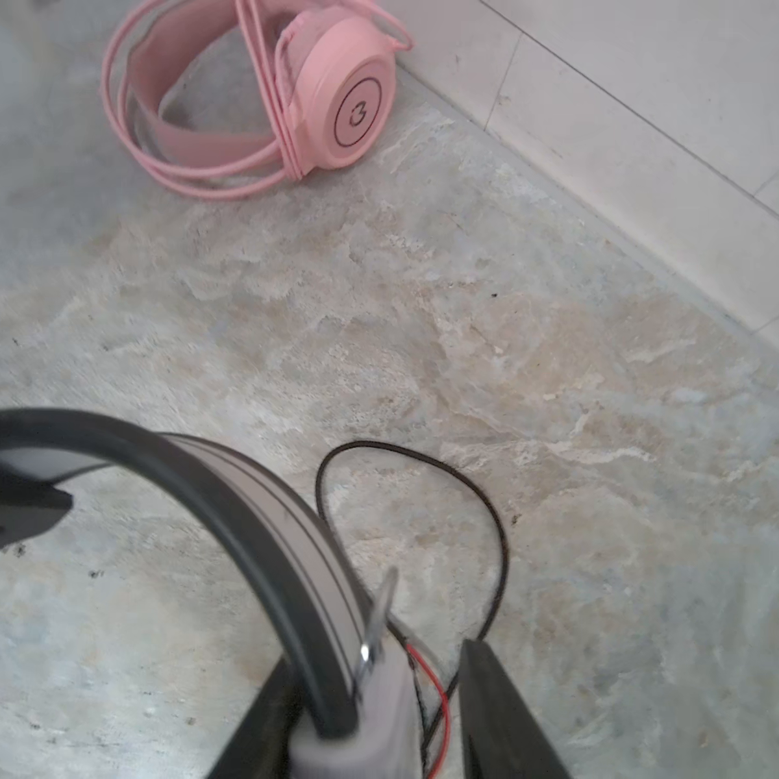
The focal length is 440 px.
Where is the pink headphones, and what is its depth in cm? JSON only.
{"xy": [322, 66], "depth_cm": 30.7}
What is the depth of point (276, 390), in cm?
32.1
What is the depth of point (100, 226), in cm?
34.1
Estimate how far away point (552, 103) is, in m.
0.409
